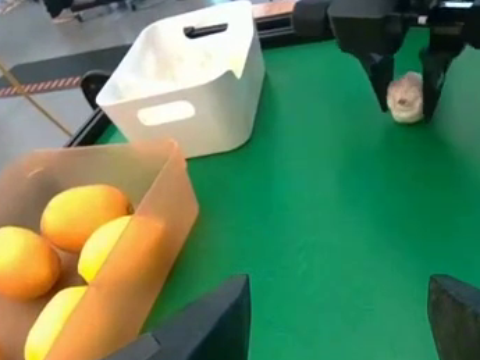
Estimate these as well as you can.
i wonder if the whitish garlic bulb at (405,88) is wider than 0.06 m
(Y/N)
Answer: N
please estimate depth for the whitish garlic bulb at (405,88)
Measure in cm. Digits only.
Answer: 39.5
